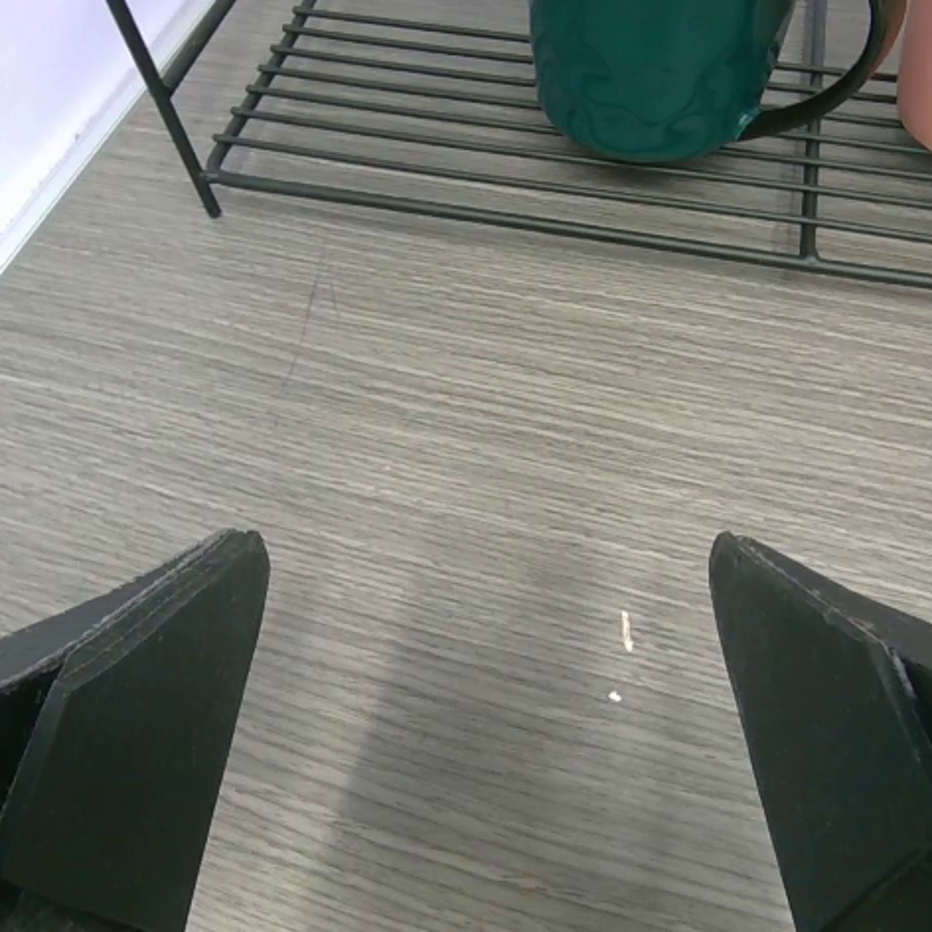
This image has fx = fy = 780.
(1) After a vertical cut through the gripper's center, which piece, right or left, should I keep to get rid of the green mug near [650, 72]?
Solution: Left.
(2) To protect a centred gripper from the green mug near [650, 72], on which side should a bumper pad go, left or right?
Solution: Right.
